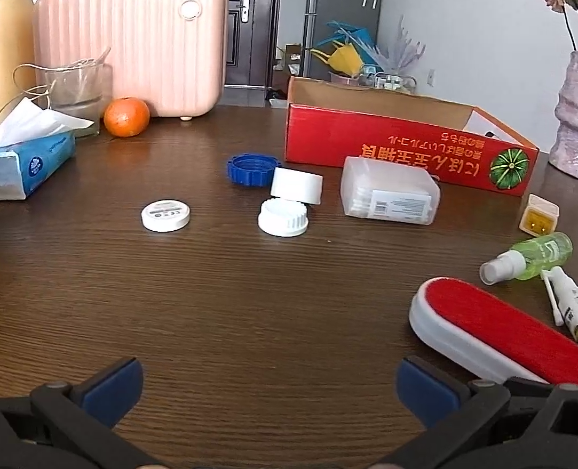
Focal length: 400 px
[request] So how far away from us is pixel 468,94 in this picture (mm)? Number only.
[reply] 1457
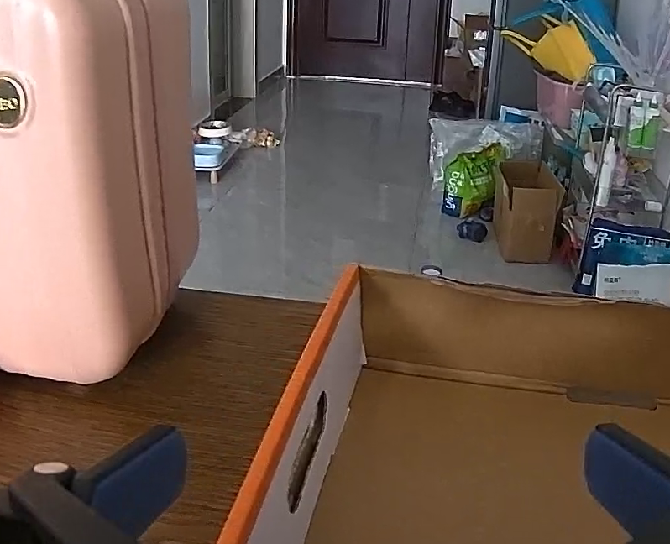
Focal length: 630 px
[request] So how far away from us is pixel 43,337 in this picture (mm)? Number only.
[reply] 316
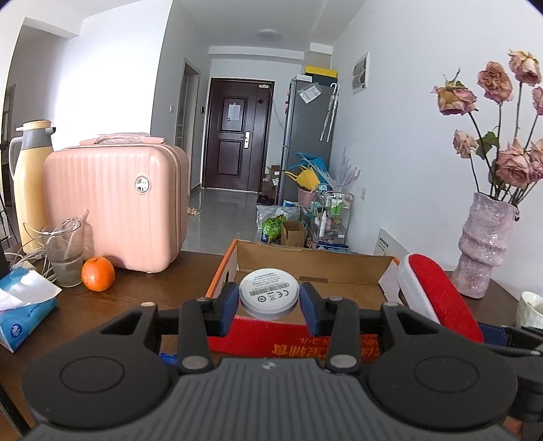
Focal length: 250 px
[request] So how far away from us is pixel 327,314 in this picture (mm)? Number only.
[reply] 99
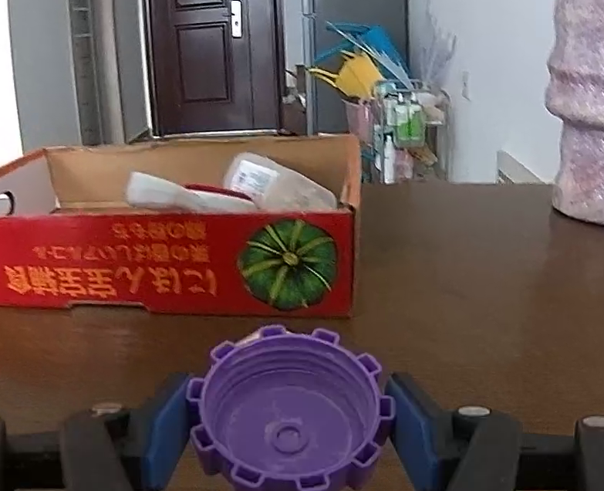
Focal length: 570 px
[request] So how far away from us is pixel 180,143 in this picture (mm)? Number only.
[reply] 536
